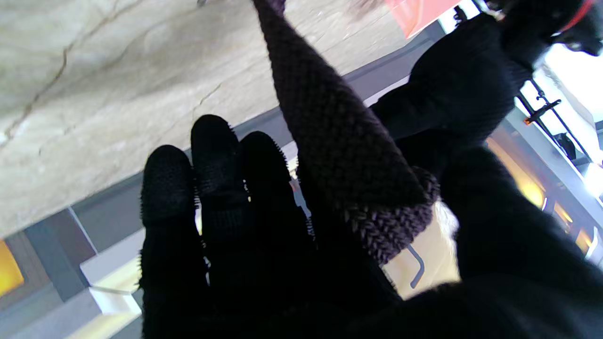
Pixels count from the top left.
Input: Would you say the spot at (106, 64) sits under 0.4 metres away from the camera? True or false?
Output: true
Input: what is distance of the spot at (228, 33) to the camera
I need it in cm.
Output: 25.0 centimetres
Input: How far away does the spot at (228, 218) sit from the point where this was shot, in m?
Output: 0.094 metres
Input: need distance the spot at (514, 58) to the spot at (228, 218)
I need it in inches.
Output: 7.2 inches
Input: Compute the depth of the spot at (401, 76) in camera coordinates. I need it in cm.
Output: 78.9 centimetres
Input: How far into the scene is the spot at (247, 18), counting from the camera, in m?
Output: 0.249 metres
